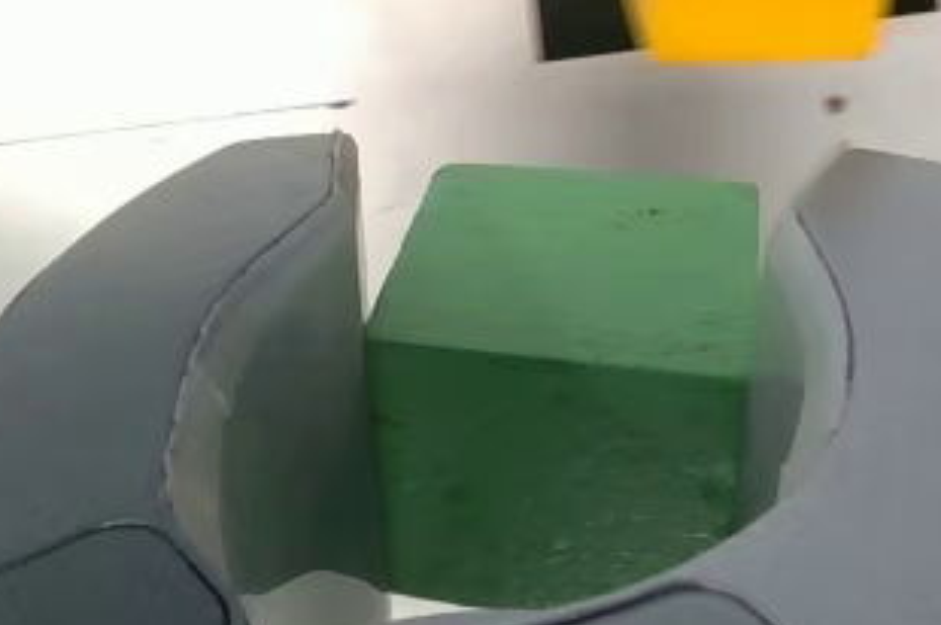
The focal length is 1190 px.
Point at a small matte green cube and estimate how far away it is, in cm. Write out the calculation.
Location: (566, 314)
Endpoints: (371, 379), (744, 400)
Apparent size = sqrt((744 - 371)^2 + (400 - 379)^2) = 374 px
Physical size ≈ 3.7 cm
Distance = focal length * physical size / apparent size = 1190 * 3.7 / 374 = 11.8 cm
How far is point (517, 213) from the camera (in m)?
0.137
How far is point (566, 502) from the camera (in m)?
0.123
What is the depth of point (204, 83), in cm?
31.4
